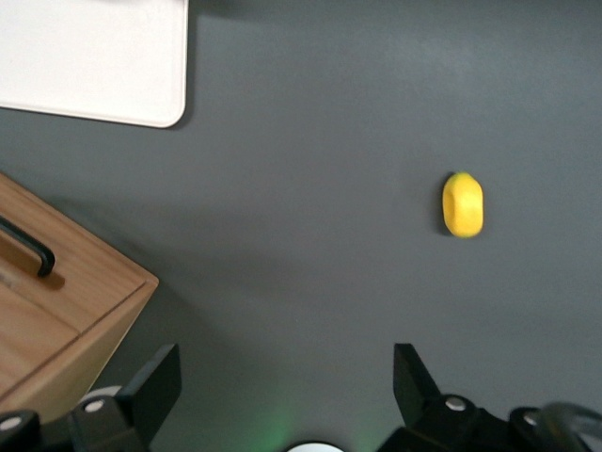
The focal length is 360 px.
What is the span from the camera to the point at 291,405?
1.966 feet

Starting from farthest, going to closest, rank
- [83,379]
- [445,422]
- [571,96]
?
[83,379] > [571,96] > [445,422]

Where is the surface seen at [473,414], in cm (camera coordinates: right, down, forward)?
(4.2, 4.7, 9.1)

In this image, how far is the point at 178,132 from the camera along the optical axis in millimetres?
487

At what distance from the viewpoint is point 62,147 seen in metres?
0.502

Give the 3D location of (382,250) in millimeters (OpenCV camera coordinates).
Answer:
(110, 35, 517)

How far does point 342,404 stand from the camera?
593 millimetres

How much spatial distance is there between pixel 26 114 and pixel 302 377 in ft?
1.820

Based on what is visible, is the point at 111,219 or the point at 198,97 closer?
the point at 198,97

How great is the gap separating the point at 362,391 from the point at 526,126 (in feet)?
1.493

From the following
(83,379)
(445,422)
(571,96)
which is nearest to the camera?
(445,422)

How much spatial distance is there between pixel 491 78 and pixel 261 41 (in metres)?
0.290

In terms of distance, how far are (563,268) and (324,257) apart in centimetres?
34.0

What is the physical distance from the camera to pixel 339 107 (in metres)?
0.467

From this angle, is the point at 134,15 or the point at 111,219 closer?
the point at 134,15

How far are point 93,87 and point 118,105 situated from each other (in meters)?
0.039

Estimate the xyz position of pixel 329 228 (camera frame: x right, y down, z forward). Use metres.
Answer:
(0.034, 0.003, 0.512)

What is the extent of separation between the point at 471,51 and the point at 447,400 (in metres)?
0.463

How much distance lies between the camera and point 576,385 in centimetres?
56.0

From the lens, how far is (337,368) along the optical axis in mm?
574

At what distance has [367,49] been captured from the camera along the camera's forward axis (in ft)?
1.466

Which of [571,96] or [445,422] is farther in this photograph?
[571,96]

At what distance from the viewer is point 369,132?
474 mm
